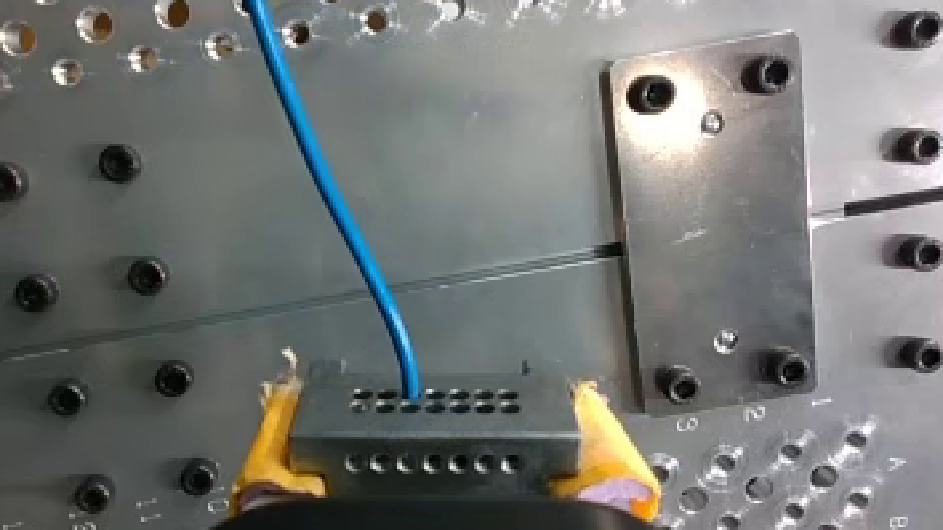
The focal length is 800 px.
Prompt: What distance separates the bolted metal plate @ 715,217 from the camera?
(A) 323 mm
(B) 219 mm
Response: B

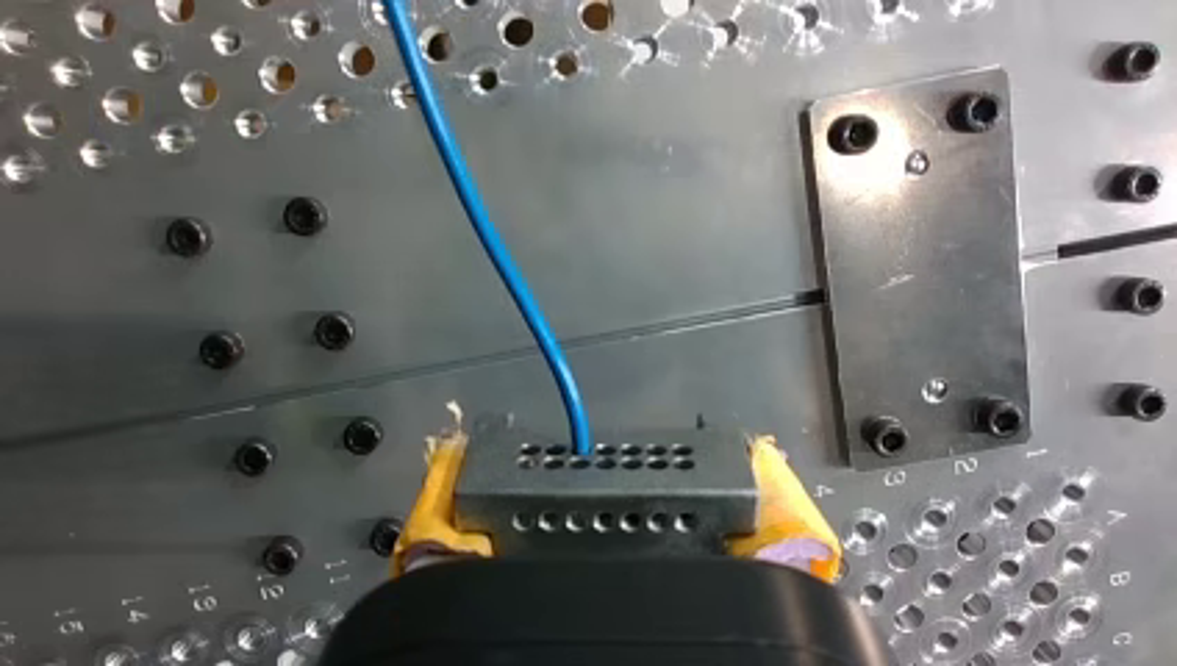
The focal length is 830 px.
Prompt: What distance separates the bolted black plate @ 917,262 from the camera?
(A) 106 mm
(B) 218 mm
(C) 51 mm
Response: B

